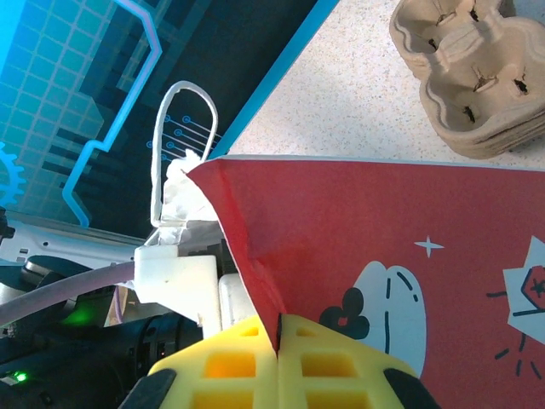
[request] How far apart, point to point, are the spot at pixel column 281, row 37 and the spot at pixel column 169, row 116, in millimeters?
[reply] ~290 mm
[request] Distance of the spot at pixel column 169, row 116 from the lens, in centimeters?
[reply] The depth is 71.8 cm.
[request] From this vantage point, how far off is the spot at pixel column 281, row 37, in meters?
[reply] Approximately 0.689 m.
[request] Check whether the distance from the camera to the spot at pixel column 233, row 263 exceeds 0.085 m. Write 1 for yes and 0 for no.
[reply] 1
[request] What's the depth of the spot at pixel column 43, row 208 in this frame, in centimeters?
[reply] 75.4 cm or so.
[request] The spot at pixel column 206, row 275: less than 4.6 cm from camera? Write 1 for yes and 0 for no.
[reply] 0
